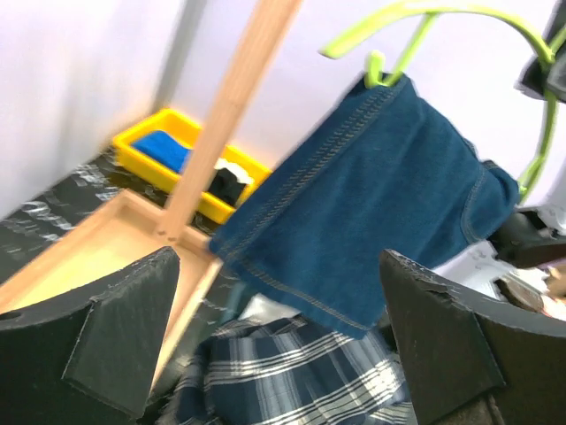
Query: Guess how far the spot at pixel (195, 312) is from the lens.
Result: 24.1 in
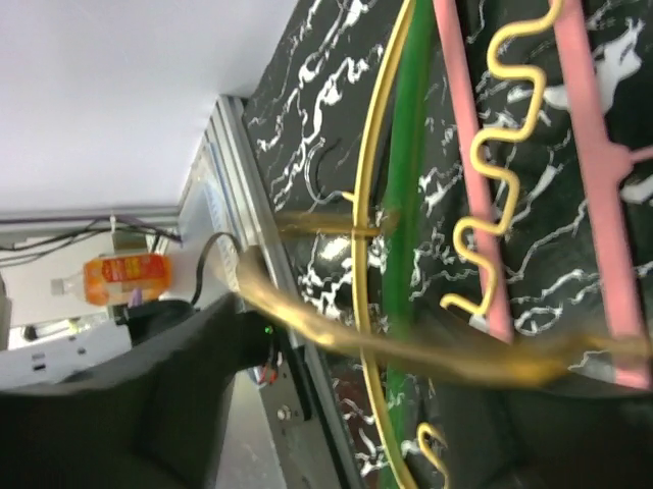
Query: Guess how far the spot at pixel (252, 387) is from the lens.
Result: 20.3 in
